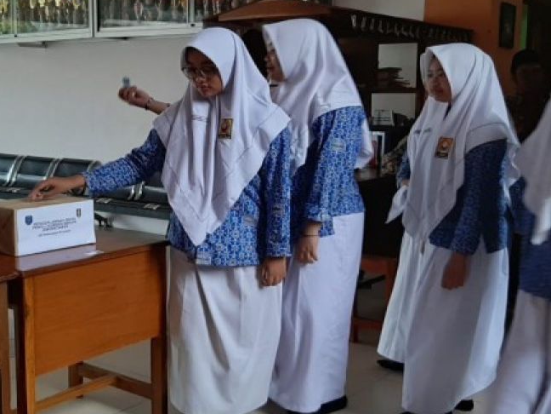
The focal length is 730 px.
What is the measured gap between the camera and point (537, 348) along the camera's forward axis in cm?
232

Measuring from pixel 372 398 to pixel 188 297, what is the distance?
40.9 inches

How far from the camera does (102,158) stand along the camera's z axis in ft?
19.6

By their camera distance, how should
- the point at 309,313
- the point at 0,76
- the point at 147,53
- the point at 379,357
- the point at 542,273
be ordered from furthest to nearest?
the point at 0,76
the point at 147,53
the point at 379,357
the point at 309,313
the point at 542,273

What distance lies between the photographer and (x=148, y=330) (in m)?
2.59

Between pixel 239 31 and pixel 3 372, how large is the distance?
97.6 inches

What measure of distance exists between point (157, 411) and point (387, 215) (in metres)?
1.65

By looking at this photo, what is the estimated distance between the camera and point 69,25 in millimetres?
5677

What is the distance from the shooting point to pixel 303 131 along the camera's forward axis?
268cm

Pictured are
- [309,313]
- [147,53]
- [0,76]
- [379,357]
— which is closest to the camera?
[309,313]

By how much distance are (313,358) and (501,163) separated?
975 mm

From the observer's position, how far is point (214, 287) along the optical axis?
2.48m

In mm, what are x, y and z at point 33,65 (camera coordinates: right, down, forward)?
(-2122, -1242, 6257)

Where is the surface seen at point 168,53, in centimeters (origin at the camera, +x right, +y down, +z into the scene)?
(-80, -115, 540)

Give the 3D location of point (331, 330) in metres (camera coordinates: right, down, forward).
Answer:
(0.21, 0.46, 2.80)

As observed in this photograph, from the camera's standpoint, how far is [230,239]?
2.44 meters

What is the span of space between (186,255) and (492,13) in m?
2.58

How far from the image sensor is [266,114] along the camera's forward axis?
2.43 metres

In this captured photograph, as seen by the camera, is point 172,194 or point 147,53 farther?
point 147,53

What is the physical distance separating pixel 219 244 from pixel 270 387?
2.53ft

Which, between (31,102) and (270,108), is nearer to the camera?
(270,108)

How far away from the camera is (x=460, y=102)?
265 centimetres

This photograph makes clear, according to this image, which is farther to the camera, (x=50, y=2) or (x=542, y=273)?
(x=50, y=2)
